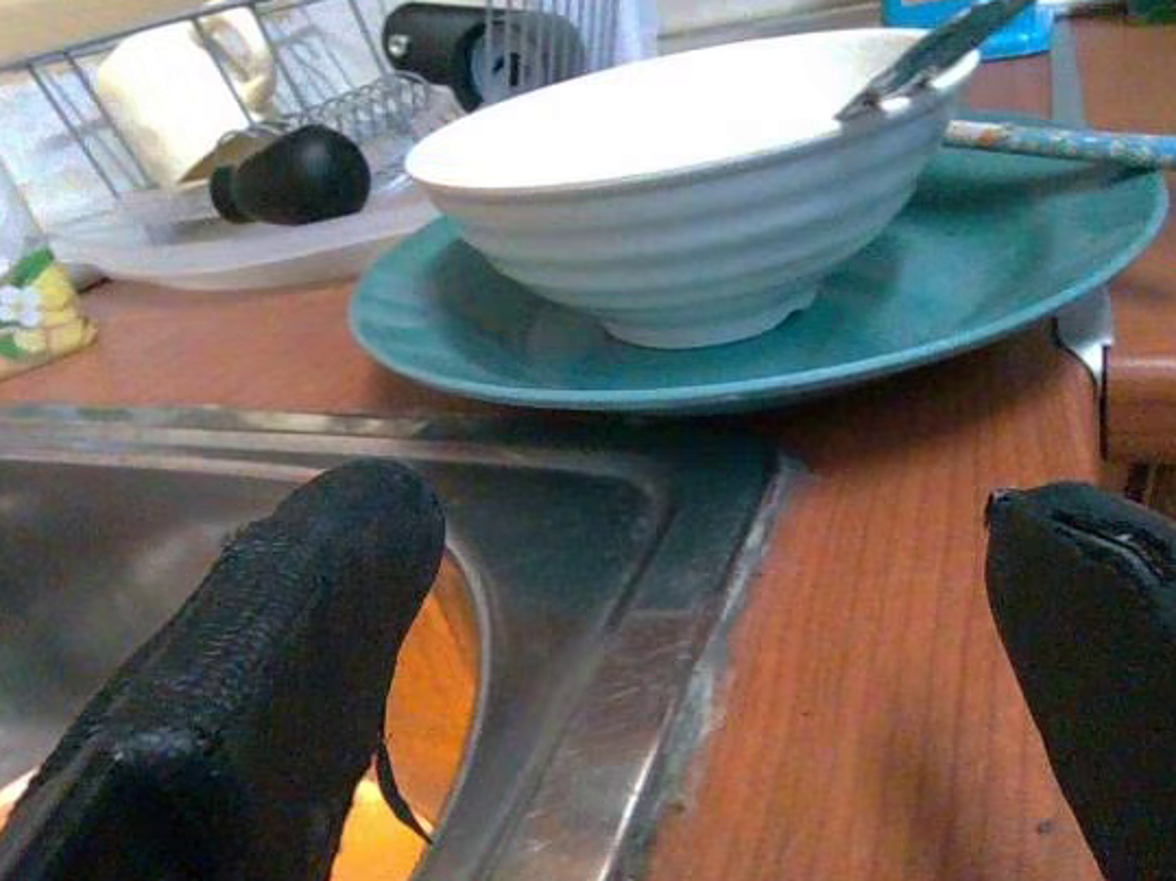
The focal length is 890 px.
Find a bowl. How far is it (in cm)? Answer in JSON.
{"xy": [677, 195], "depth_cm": 19.2}
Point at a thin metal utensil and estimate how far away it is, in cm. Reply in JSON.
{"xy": [978, 20], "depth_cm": 16.5}
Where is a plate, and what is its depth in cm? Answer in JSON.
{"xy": [1002, 236], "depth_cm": 26.8}
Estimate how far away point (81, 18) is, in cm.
56.2
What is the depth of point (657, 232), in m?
0.202
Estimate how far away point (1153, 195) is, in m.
0.221
